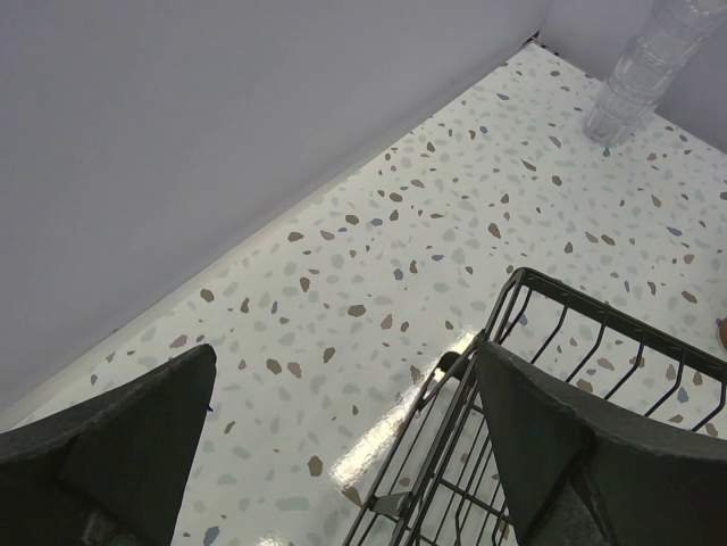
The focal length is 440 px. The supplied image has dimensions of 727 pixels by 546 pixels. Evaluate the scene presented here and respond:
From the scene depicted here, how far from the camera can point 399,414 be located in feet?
1.530

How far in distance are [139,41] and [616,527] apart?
387 mm

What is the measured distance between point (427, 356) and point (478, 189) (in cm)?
26.1

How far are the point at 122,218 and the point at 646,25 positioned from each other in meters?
0.644

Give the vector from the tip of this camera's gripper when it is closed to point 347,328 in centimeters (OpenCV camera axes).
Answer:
(-1.9, 3.4, 36.0)

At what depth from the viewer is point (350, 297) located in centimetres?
52.7

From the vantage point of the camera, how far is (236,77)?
40.3 centimetres

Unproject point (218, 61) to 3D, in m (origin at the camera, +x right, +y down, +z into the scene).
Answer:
(-0.131, -0.184, 0.378)

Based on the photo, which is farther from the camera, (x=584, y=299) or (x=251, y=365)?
(x=251, y=365)

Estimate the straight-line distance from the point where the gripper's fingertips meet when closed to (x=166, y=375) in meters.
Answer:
0.056

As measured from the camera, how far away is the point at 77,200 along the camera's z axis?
1.206ft

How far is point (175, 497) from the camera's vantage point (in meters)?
0.116

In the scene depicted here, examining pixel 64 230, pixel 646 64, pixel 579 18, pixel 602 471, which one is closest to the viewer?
pixel 602 471

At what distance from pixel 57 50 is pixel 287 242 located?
12.16 inches

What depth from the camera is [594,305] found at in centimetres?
26.1

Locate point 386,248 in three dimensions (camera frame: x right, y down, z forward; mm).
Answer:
(20, -36, 564)

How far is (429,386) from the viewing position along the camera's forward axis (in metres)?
0.480

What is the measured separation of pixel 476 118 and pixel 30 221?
1.941 ft

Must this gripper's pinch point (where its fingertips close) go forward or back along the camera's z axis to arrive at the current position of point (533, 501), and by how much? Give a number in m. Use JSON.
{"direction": "back", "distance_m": 0.050}

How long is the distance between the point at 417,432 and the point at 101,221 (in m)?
0.366

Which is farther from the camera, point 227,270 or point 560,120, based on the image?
point 560,120

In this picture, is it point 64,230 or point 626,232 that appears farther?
point 626,232

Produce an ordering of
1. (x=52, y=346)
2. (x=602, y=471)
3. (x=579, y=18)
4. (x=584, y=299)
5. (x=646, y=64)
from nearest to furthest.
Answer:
1. (x=602, y=471)
2. (x=584, y=299)
3. (x=52, y=346)
4. (x=646, y=64)
5. (x=579, y=18)

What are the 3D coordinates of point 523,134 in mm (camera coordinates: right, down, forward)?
(236, -219, 682)

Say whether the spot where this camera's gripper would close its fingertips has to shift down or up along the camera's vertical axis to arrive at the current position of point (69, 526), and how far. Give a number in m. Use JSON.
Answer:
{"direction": "down", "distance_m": 0.019}

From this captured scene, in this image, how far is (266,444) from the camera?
443 mm

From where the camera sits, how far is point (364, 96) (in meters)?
0.561
